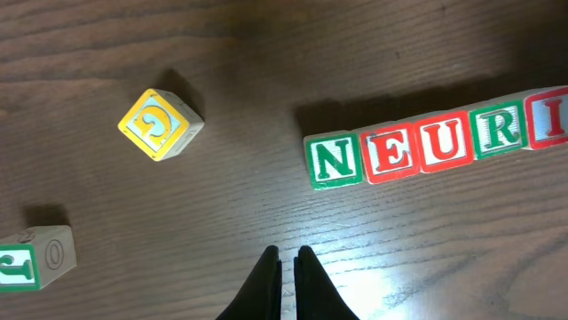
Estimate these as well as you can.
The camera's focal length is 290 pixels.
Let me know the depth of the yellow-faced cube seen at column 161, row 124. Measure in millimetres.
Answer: 158 mm
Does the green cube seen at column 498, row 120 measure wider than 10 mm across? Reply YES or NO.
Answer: YES
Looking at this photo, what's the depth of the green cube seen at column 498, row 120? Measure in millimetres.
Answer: 155 mm
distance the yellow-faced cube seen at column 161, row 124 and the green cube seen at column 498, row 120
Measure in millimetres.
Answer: 184 mm
